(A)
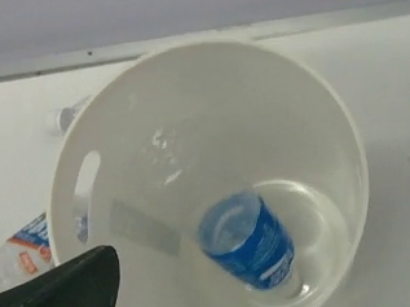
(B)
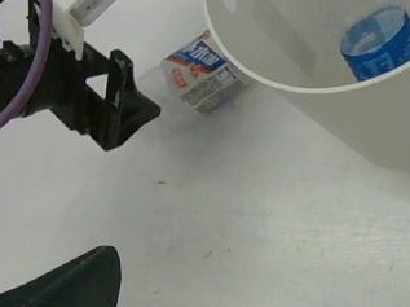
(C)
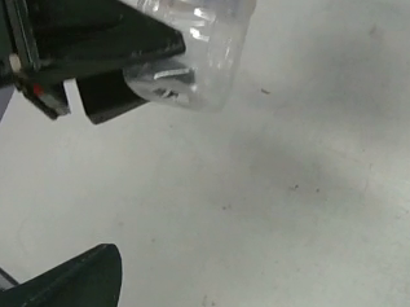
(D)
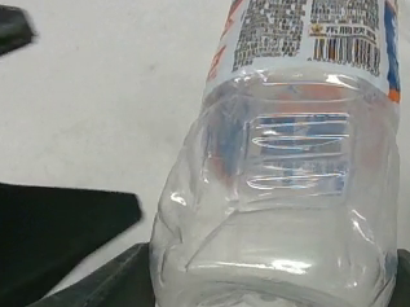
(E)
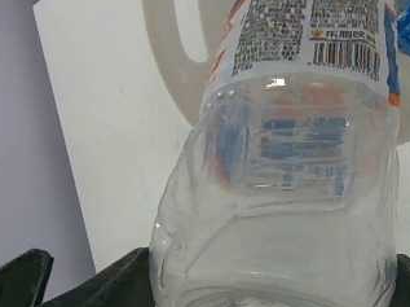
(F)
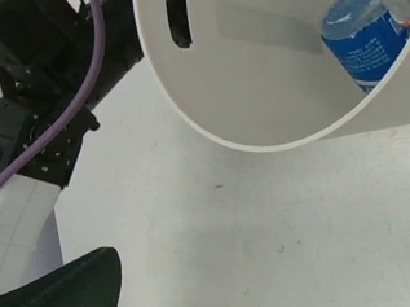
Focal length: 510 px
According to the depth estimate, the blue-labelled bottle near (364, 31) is 35.4 cm from the camera.
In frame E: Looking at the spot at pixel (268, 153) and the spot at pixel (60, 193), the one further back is the spot at pixel (60, 193).
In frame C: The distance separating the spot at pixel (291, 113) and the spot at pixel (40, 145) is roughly 37.6 cm.
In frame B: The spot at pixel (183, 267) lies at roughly 59.0 cm from the camera.
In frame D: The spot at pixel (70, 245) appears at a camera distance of 20.4 cm.
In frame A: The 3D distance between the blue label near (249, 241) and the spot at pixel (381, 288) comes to 15.7 cm.
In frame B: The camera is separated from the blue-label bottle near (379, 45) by 41.4 cm.
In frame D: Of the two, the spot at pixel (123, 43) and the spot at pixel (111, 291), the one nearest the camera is the spot at pixel (111, 291).
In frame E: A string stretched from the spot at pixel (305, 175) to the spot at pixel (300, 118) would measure 1.8 cm.
